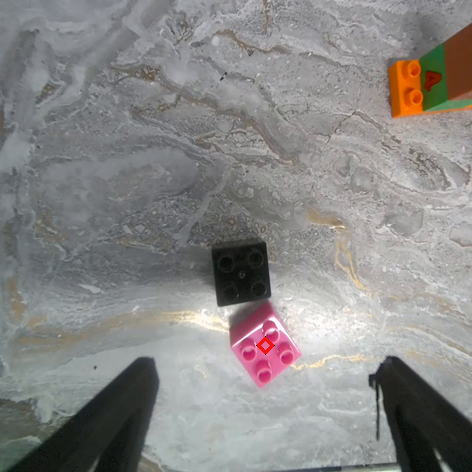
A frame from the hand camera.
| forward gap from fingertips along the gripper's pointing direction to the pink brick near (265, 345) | 4.9 cm. |
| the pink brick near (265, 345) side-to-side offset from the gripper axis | 0.2 cm left. |
